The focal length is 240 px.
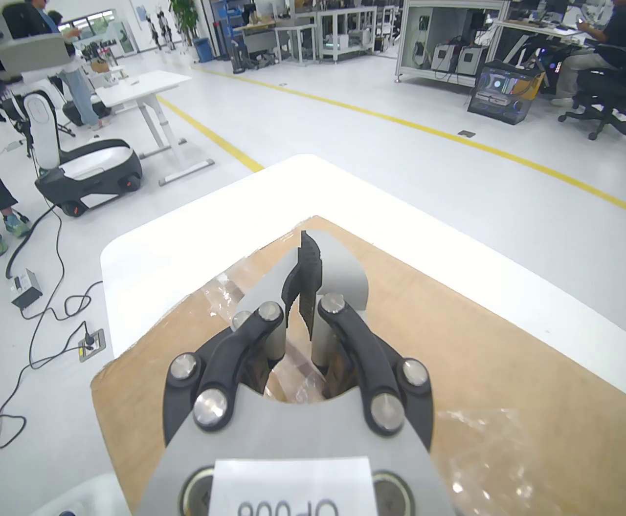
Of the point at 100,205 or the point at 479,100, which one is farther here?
the point at 479,100

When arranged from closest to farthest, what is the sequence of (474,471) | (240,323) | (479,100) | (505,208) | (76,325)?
(240,323)
(474,471)
(76,325)
(505,208)
(479,100)

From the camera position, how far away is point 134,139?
2.48m

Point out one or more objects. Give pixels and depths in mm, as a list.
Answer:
- box [488, 352]: 143 mm

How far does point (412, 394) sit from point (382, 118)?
2828mm

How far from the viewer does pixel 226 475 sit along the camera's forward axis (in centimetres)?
4.3

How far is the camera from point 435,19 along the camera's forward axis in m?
2.52

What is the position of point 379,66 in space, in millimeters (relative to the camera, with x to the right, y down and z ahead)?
(1259, -3042, 3764)

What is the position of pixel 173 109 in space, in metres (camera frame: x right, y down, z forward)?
(-1.784, -1.879, 3.101)

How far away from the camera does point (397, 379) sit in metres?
0.07

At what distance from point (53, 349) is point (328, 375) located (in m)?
1.54

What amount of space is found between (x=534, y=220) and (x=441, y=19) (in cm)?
283.0

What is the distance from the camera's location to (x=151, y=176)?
1.96 meters

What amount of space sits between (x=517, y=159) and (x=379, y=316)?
2379mm

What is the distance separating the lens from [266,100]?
304.0 cm

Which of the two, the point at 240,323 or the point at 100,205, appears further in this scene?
the point at 100,205

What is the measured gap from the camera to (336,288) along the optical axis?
0.316ft

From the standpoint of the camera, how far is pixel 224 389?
2.38 inches
